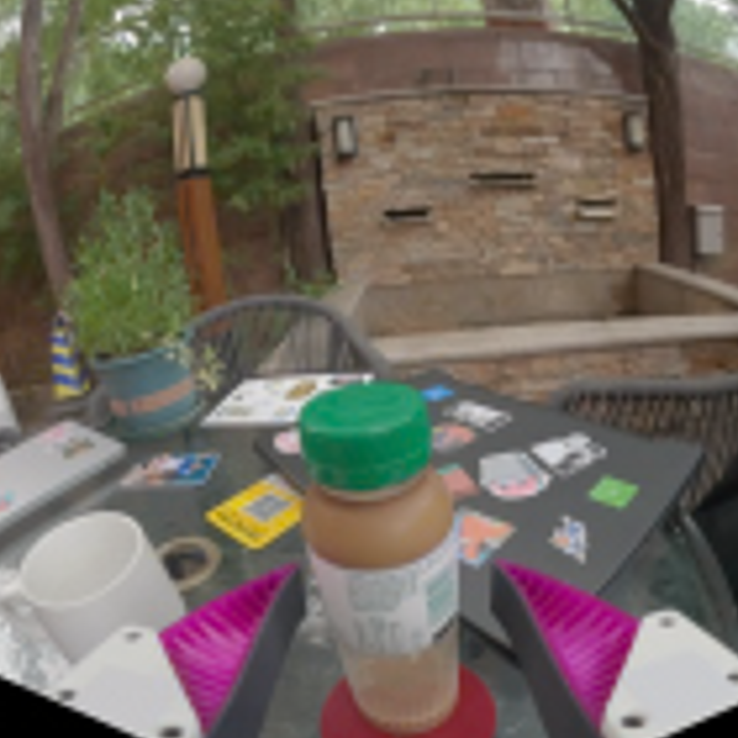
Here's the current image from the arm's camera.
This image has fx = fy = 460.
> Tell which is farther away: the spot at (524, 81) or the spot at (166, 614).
spot at (524, 81)
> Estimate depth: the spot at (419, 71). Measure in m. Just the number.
2.85
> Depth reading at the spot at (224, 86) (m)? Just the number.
2.30
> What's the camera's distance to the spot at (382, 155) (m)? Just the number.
3.02
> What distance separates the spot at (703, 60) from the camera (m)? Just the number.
2.40
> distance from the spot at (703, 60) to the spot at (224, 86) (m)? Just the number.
3.82
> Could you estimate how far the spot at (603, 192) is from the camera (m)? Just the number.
2.92
